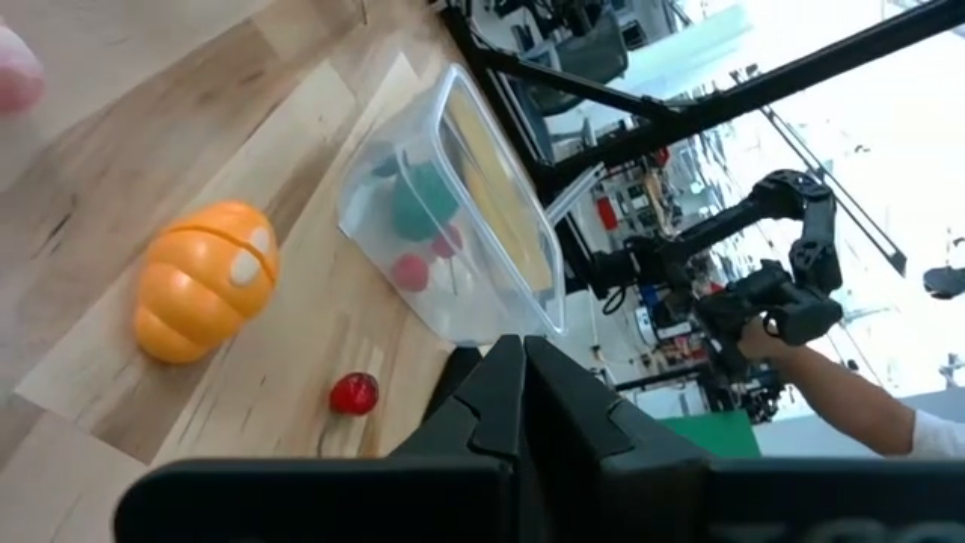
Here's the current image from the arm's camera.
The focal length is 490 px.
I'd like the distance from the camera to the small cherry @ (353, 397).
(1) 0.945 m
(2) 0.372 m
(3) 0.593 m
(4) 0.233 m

(4)

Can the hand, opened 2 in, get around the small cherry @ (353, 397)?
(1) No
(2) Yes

(2)

